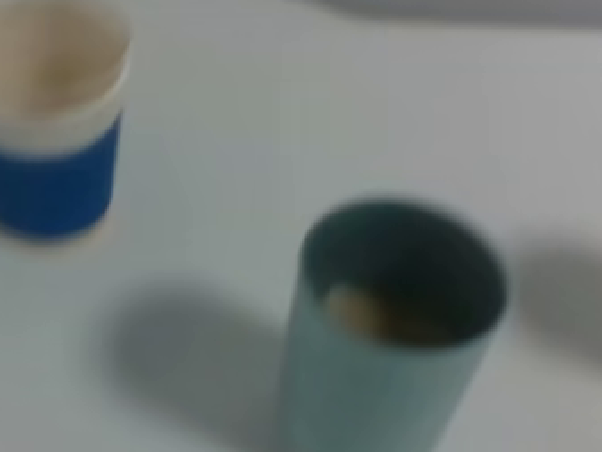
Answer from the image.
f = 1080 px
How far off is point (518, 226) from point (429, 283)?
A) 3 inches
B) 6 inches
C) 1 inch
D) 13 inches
B)
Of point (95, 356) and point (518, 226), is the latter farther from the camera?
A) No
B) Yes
B)
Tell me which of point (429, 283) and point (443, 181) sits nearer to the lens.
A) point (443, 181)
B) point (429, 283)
B)
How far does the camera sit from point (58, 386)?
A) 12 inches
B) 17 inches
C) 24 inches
B)
